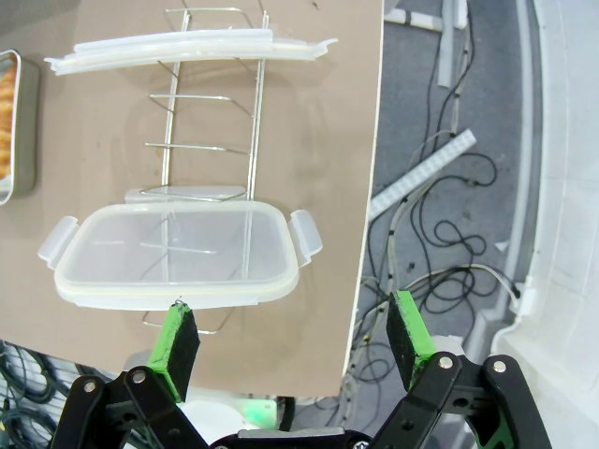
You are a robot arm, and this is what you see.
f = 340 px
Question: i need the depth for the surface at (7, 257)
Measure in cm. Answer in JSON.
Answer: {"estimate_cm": 35.0}

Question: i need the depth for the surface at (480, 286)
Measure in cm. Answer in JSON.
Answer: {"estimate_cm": 132.9}

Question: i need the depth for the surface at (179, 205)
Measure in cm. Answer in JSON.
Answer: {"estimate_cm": 31.8}

